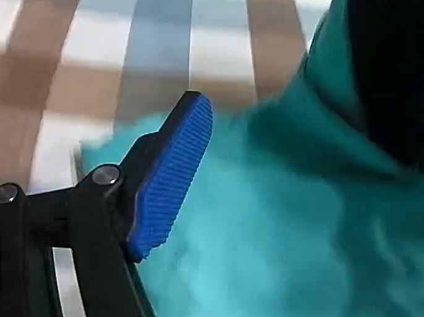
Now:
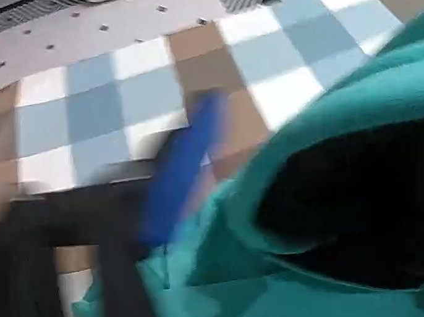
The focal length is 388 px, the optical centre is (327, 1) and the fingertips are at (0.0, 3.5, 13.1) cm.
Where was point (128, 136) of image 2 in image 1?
[191, 35]
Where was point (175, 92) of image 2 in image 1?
[244, 19]
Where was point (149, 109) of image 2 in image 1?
[214, 23]
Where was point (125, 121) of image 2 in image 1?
[192, 24]
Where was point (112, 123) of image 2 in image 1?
[180, 20]
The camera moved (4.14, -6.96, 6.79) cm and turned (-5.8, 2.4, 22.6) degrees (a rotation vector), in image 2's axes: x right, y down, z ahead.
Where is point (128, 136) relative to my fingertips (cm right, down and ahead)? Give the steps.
In image 1: (191, 35)
Lens distortion: too large to triangulate
Depth by eye ≈ 29.2 cm
Right of the camera ≈ -17.3 cm
Down from the camera ≈ 11.8 cm
Offset = (right, down, depth) - fingertips = (-17.3, 11.8, 29.2) - (0.0, 3.5, 13.1) = (-17.3, 8.3, 16.1) cm
Between the fingers? no
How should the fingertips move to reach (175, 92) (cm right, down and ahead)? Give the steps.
In image 1: (244, 19)
Lens distortion: too large to triangulate
Depth by eye ≈ 33.5 cm
Right of the camera ≈ -14.2 cm
Down from the camera ≈ 8.5 cm
Offset = (right, down, depth) - fingertips = (-14.2, 8.5, 33.5) - (0.0, 3.5, 13.1) = (-14.2, 5.0, 20.4) cm
Between the fingers? no
